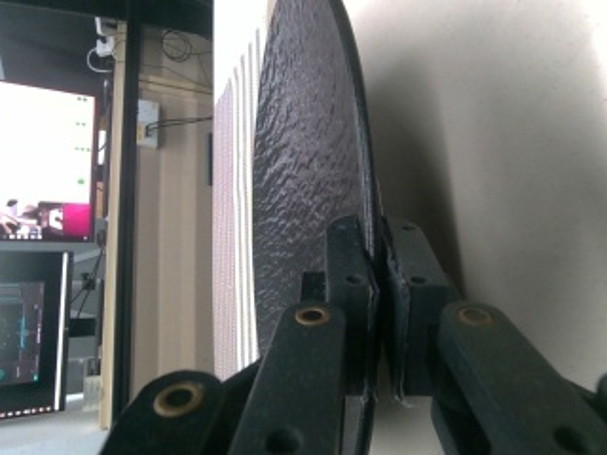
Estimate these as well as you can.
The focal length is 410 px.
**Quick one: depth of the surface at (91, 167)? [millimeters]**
1704 millimeters.

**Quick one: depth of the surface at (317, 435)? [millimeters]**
49 millimeters.

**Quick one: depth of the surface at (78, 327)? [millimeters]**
1732 millimeters.

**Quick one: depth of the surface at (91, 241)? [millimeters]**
1681 millimeters.

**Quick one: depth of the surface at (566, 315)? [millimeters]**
106 millimeters.

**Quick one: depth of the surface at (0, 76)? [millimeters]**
1679 millimeters.

